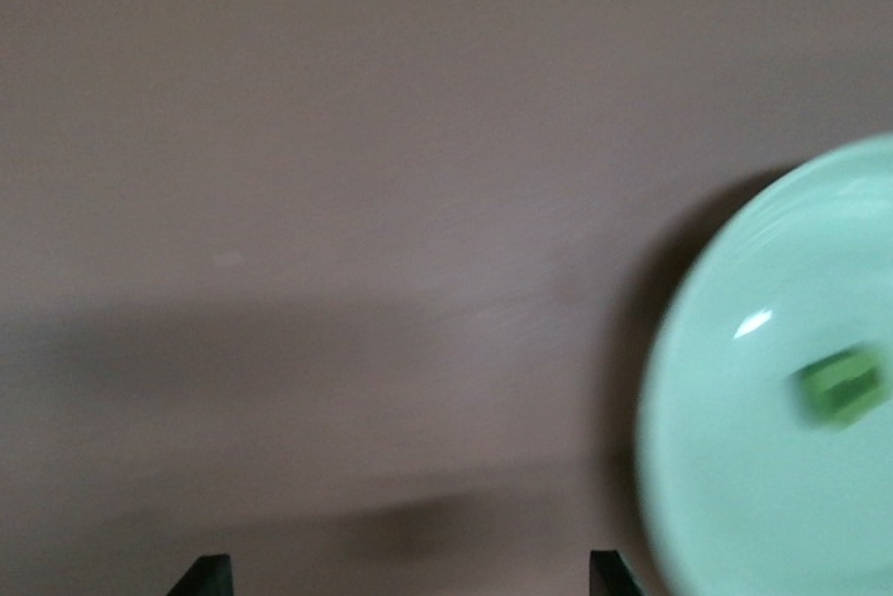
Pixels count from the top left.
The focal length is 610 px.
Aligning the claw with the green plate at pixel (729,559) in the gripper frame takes 11.2 cm right and 2.5 cm down.
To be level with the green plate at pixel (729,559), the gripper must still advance 4.9 cm.
